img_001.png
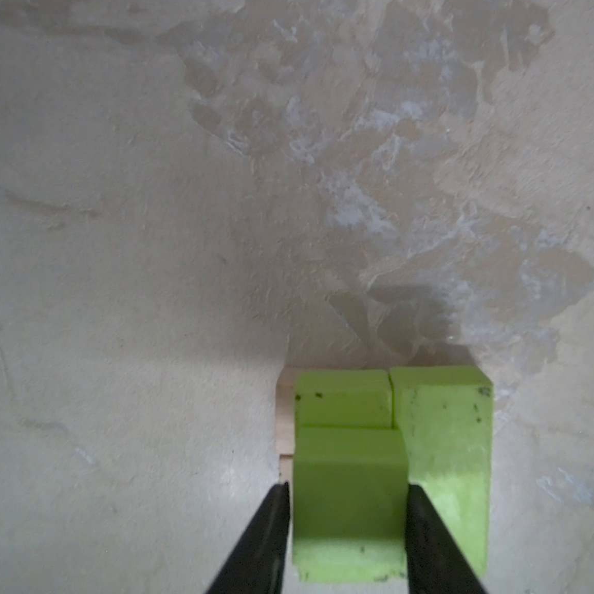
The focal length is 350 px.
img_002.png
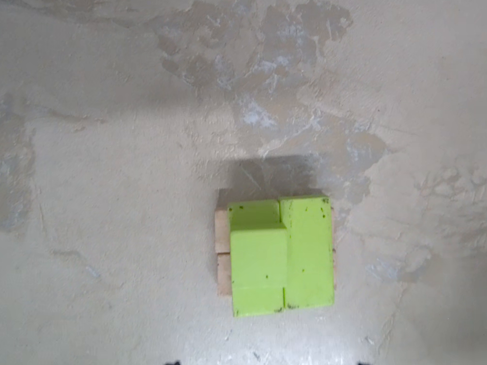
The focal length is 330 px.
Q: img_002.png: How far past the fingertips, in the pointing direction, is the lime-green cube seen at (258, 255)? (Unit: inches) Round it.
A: Looks like 3 in.
